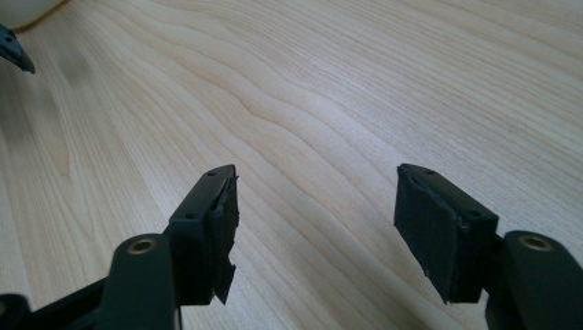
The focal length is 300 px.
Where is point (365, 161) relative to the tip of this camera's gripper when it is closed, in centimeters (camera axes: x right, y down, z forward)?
(2.5, -0.8, 2.4)

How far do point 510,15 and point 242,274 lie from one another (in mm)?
182

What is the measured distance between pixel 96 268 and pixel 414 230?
0.487 feet

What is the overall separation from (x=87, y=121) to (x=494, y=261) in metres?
0.23

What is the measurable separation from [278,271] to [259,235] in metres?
0.02

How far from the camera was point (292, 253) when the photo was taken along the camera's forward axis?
126 mm

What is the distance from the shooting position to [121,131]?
0.19 m

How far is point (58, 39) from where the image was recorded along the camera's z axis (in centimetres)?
26.0

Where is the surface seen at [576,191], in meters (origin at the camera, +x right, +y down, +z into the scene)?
(0.106, 0.010, 0.110)

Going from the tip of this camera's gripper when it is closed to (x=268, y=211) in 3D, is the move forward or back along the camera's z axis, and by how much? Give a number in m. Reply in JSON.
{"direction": "forward", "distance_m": 0.025}

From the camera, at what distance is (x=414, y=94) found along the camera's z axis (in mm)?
145

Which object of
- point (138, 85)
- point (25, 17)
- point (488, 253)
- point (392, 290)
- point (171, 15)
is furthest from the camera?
point (25, 17)

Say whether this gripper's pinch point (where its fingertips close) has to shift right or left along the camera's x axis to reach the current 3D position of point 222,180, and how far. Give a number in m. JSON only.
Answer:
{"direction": "left", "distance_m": 0.029}

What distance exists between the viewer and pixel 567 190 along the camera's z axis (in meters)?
0.11

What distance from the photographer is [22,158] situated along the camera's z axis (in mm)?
200

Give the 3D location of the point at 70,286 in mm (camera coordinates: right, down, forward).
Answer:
(-109, 60, 146)

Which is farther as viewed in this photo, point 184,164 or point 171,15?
point 171,15

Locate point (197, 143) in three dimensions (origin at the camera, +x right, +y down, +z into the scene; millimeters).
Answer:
(-52, -12, 166)

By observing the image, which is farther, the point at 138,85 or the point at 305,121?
the point at 138,85

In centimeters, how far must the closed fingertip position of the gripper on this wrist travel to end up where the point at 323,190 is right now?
2.4

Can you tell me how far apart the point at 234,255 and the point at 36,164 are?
160 mm

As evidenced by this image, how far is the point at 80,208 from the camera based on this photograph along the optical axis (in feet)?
0.55

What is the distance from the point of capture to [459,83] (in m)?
0.14

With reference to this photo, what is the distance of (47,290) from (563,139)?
0.803 ft

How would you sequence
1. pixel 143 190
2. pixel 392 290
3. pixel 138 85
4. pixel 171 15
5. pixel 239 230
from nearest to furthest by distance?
1. pixel 392 290
2. pixel 239 230
3. pixel 143 190
4. pixel 138 85
5. pixel 171 15

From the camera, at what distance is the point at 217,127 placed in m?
0.17

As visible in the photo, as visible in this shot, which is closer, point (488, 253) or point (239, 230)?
point (488, 253)
